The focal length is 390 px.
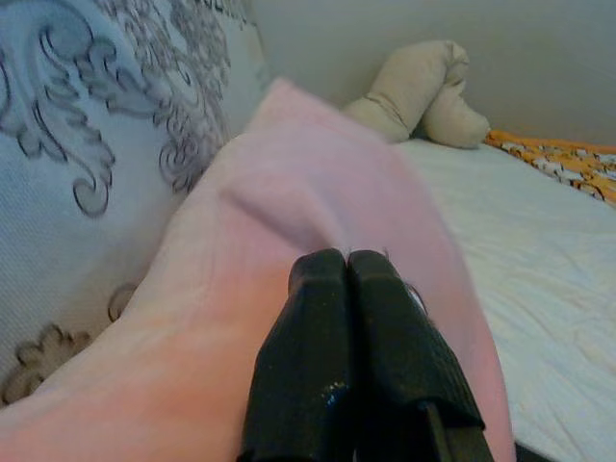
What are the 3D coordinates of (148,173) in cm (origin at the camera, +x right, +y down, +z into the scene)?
(-9.9, -3.4, 23.5)

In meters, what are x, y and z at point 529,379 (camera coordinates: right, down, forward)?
(0.197, 0.135, 0.355)

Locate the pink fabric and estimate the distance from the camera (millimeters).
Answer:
[288, 193], 147 millimeters

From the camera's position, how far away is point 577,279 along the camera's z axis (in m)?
0.55

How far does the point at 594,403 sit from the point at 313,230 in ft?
1.17

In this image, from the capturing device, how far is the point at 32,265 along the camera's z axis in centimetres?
14.8

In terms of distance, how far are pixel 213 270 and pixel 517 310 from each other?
0.43 metres

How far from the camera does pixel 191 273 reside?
5.37 inches

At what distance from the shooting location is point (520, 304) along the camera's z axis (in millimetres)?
469

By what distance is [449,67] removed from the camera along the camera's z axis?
3.772 feet

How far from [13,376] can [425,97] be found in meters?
1.21

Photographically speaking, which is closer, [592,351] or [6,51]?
[6,51]

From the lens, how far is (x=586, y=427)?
0.32 meters

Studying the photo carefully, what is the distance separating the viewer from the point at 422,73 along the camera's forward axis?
3.728ft

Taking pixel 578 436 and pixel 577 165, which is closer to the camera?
pixel 578 436

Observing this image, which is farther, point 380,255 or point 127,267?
point 127,267

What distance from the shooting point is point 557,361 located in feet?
1.26

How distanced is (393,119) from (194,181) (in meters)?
0.96
